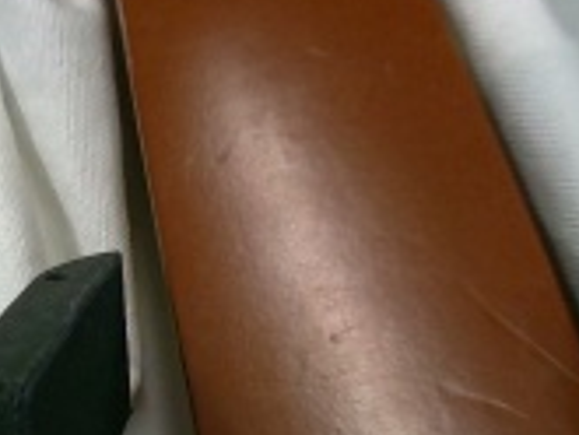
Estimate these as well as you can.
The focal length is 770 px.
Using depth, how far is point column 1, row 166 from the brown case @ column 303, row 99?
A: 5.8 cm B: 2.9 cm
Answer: A: 5.8 cm
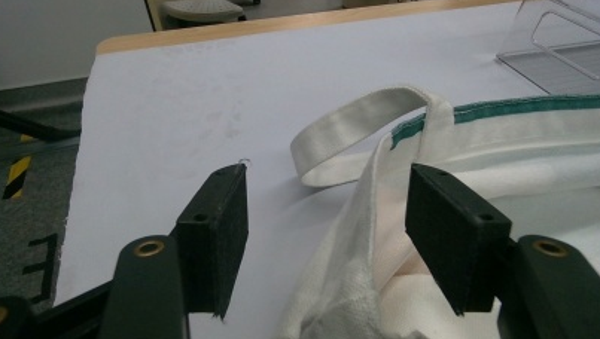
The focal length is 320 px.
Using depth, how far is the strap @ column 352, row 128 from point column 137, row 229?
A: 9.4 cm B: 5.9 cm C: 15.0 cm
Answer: C: 15.0 cm
